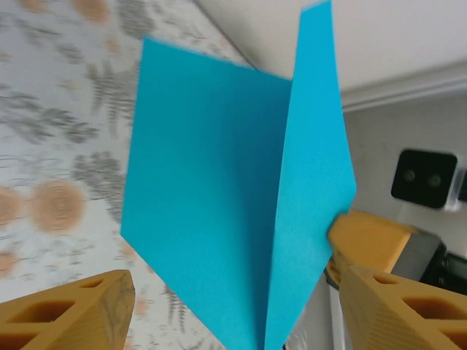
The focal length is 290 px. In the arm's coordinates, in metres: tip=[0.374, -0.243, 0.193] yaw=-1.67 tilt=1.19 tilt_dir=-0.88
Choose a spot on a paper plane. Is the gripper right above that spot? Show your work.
Paper plane: pixel (211, 189)
Going straight down, the gripper lands: left of the image
Error right in the image ≈ 0.038 m
Error up in the image ≈ 0.043 m
Image right, in the arm's axes = (cos(yaw), sin(yaw)) = (cos(-1.67), sin(-1.67)) = (-0.099, -0.995)
Image up, in the arm's axes = (-sin(yaw), cos(yaw)) = (0.995, -0.099)
Move = error right · image right + error up · image up = 0.038 · (-0.099, -0.995) + 0.043 · (0.995, -0.099) = (0.039, -0.042) m
Target = tip + move = (0.374, -0.243) + (0.039, -0.042) = (0.413, -0.285) m
Distance to move = √(0.039² + (-0.042)²) = 0.057 m
Lined up (within 0.02 m)? 0.057 ≥ 0.02, so no
